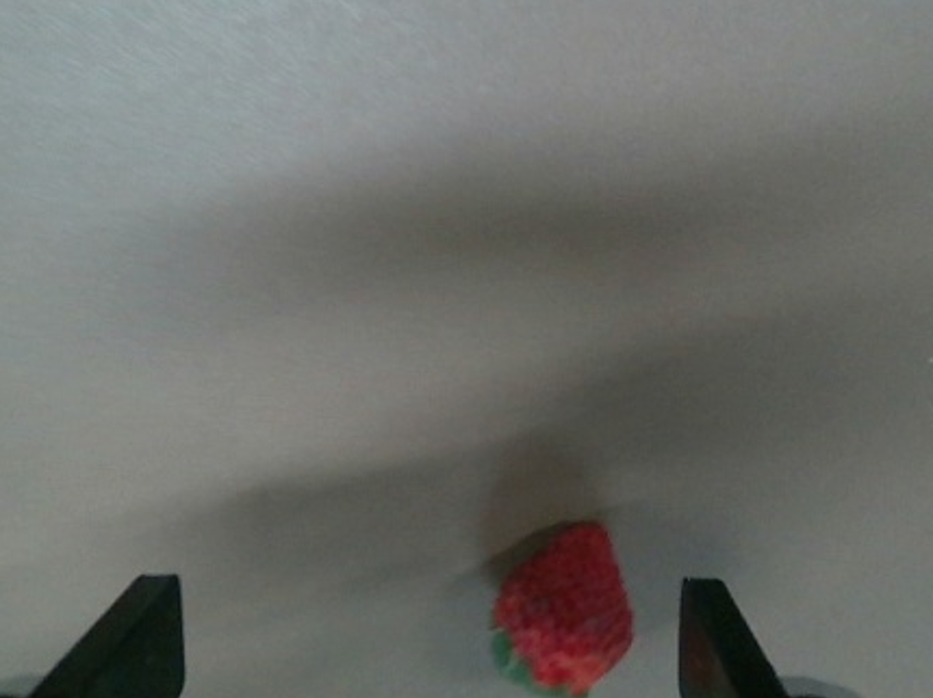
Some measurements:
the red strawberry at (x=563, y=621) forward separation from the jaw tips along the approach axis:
1.8 cm
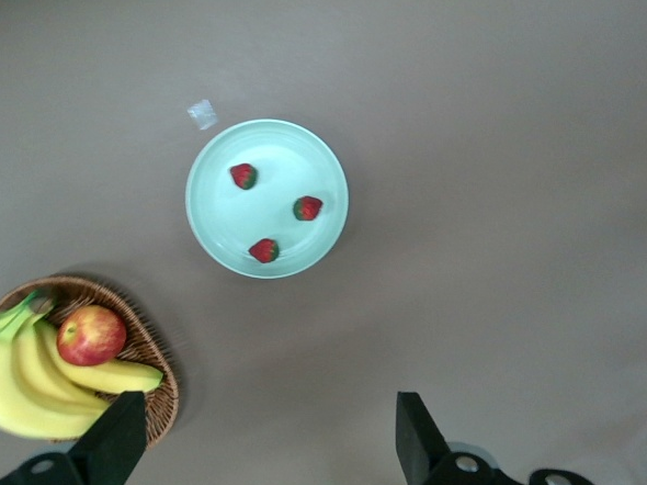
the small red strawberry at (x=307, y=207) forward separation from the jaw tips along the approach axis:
36.8 cm
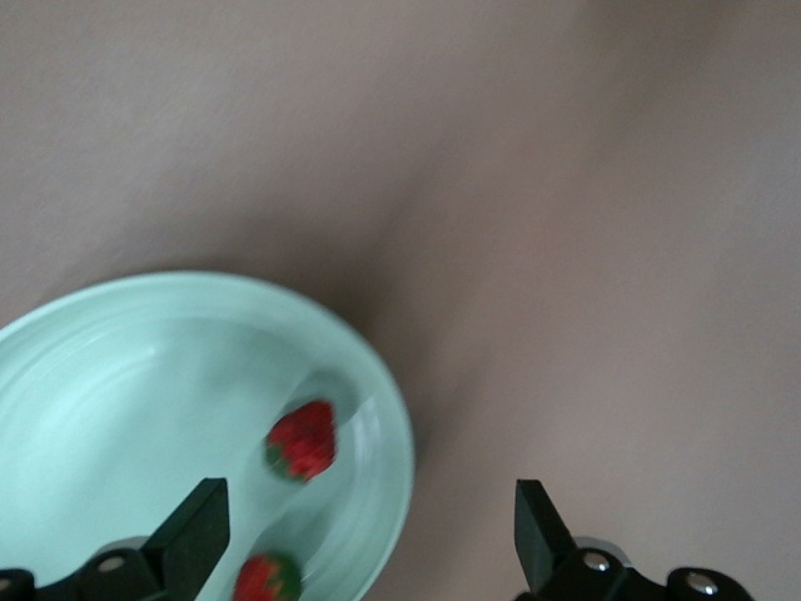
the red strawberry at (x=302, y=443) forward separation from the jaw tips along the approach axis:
5.0 cm
